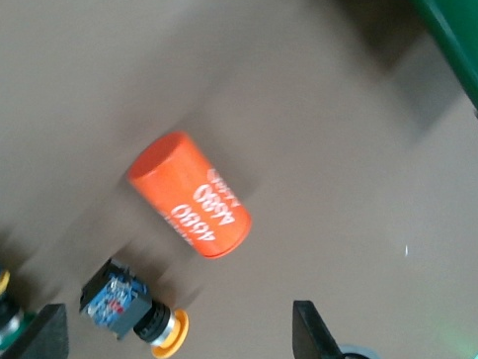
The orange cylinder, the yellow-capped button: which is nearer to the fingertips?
orange cylinder
